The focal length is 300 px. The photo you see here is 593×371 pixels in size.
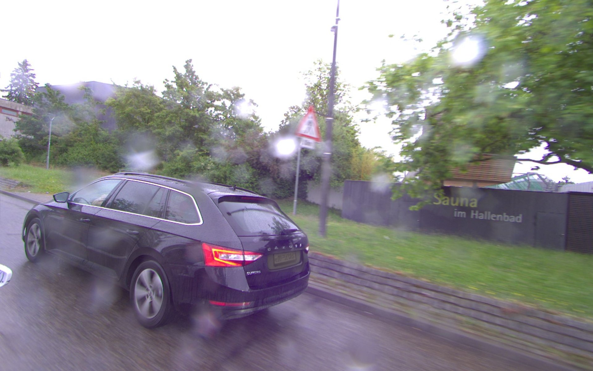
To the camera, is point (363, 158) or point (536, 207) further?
point (363, 158)

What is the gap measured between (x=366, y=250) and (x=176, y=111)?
23142mm

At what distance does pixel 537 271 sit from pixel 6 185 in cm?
1844

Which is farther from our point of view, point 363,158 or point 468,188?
point 363,158

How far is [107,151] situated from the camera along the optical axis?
2723cm

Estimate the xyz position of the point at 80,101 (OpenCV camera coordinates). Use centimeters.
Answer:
(-2687, -1094, 3771)

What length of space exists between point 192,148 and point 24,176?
13626mm

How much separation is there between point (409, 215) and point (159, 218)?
61.2 feet

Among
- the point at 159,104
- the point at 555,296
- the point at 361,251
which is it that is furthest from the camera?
the point at 159,104

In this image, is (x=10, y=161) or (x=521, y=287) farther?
(x=10, y=161)

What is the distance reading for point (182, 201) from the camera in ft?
10.1

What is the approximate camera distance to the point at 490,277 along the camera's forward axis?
4.77 meters

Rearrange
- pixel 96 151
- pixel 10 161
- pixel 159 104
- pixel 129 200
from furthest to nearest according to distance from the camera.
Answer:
pixel 96 151 → pixel 159 104 → pixel 10 161 → pixel 129 200

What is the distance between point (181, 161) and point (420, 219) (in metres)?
17.6

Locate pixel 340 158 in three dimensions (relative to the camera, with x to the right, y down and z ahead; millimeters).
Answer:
(3323, -2632, 23684)

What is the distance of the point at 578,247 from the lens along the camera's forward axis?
16613mm

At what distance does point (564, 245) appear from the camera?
16839 millimetres

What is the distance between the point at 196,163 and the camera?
23.1 metres

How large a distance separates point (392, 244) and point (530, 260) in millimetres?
2624

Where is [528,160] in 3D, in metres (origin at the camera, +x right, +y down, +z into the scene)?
(7.69, -1.05, 10.16)

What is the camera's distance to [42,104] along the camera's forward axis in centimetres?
2989

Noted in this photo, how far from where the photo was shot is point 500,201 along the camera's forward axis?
18.0m

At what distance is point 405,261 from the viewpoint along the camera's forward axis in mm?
5453
